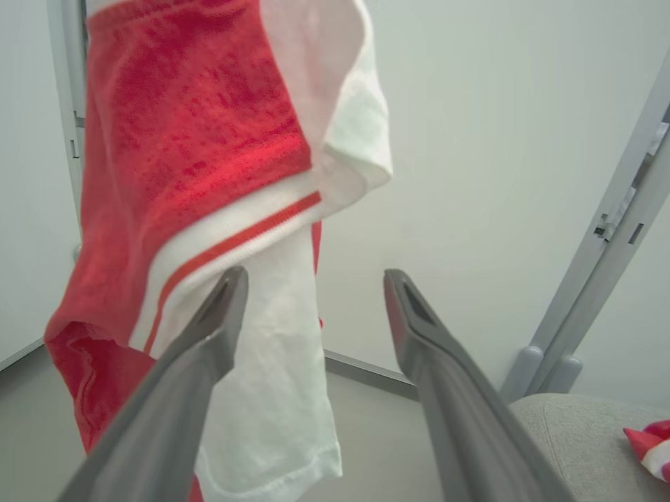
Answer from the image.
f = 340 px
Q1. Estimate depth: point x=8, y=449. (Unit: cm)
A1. 50.8 centimetres

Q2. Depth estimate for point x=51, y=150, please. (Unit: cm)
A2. 60.9 centimetres

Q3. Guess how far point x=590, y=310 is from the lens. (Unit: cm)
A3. 62.9 centimetres

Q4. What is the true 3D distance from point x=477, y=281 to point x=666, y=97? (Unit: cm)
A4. 37.6 centimetres

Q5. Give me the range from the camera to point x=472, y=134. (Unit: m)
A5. 0.600 metres

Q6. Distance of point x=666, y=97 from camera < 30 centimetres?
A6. no

